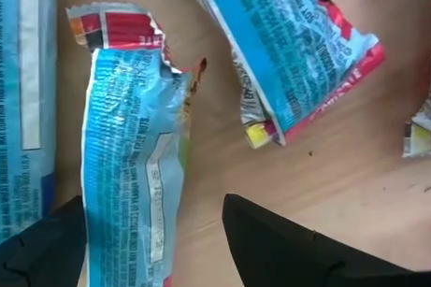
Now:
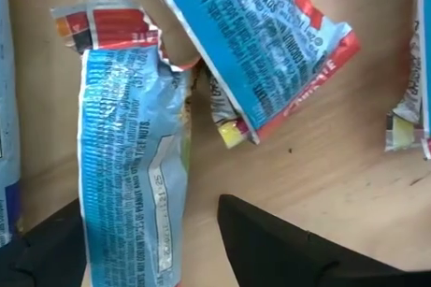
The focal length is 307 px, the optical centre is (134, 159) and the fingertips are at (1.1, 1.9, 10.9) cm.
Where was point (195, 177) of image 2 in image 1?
[212, 175]
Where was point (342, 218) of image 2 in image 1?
[357, 220]
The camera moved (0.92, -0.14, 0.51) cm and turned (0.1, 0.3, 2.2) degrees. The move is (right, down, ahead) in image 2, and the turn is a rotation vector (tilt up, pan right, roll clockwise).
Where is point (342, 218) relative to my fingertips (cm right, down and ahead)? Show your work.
In image 1: (357, 220)
Lens distortion: small
Corrected for the turn = (357, 220) rotated by (-0.1, -0.3, -2.2) degrees = (357, 212)
Shift in x = 357 - 342 = 15 px
Pixels from centre = 357 - 134 = 223 px
Depth = (focal length × move right - pixels from centre × move ahead) / shift = (307 × 0.92 - 223 × 0.51) / 15 = (282.44 - 113.73) / 15 = 168.71 / 15 = 11.2 cm
Right of the camera = (x - centre x) × depth / focal length = (342 - 134) × 11.2 / 307 = 7.6 cm
Down from the camera = (y - centre y) × depth / focal length = (218 - 159) × 11.2 / 307 = 2.2 cm
From the fingertips = (right, down, depth) - fingertips = (7.6, 2.2, 11.2) - (1.1, 1.9, 10.9) = (6.5, 0.3, 0.3) cm
Between the fingers? no
